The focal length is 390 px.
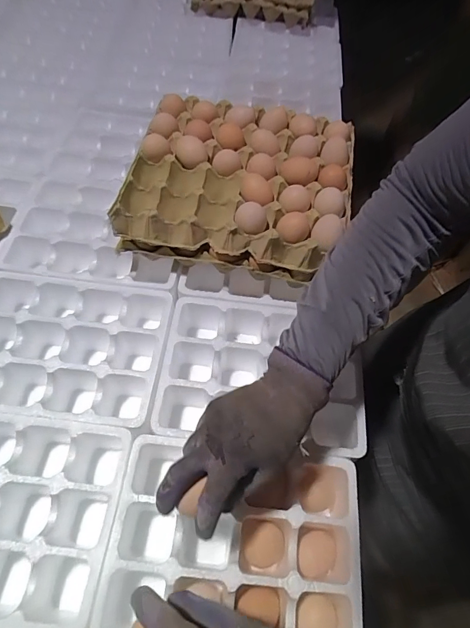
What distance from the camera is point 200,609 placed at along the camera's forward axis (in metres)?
0.290

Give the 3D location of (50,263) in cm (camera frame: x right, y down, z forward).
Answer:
(-25.8, -7.0, 55.4)

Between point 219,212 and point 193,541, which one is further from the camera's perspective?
point 219,212

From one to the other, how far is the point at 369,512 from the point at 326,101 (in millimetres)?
759

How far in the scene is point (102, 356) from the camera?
54.2 centimetres

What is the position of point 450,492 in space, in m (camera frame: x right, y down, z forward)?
(0.216, 0.179, 0.386)

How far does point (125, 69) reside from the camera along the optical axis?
784 millimetres

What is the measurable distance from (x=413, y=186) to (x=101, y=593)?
453 mm

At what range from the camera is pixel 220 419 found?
0.327 meters

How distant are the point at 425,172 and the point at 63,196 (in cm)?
51.2

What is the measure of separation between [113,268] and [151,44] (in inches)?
22.36

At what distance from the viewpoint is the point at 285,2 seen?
0.886 metres

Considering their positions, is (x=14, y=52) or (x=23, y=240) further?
(x=14, y=52)

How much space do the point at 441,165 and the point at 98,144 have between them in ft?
1.880

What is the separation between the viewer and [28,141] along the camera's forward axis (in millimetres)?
688

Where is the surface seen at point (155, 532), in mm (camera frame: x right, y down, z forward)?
(-88, 240, 424)

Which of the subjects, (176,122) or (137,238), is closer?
(137,238)

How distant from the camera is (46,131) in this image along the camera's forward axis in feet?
2.287

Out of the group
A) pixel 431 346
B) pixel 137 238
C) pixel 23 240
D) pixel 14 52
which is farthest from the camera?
pixel 14 52

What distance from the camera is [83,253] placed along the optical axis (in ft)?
1.903

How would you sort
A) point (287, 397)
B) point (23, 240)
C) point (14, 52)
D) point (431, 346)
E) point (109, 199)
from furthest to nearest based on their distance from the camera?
point (14, 52) > point (109, 199) > point (23, 240) > point (431, 346) > point (287, 397)

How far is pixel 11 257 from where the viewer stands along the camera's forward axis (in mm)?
566

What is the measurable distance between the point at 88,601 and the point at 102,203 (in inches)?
19.98
